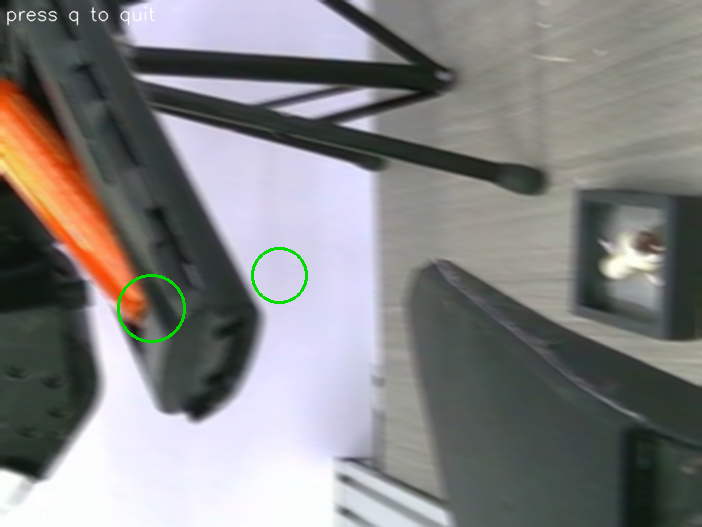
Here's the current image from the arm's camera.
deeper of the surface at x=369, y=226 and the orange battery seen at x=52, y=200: The surface at x=369, y=226
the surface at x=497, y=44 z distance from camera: 59.2 cm
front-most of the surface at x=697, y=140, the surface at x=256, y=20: The surface at x=697, y=140
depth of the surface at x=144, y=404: 77.1 cm
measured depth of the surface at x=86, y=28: 10.6 cm
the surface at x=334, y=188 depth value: 84.7 cm
